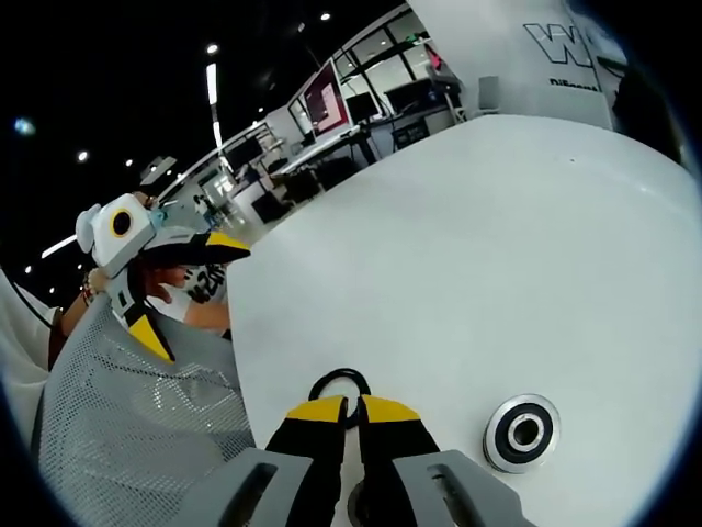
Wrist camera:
1. Measure how far point x=460, y=187 and point x=244, y=213 are from each other.
A: 3606 mm B: 1991 mm
A
2. Measure how far point x=429, y=404 and point x=419, y=281 are from each other.
A: 226 mm B: 53 mm C: 26 mm D: 109 mm
D
3. Measure how far point x=184, y=213 and point x=484, y=403 are from each other.
A: 5797 mm B: 2711 mm
A
4. Which is nearer to the camera, would you say: point x=305, y=369 or point x=460, y=187?
A: point x=460, y=187 B: point x=305, y=369
B
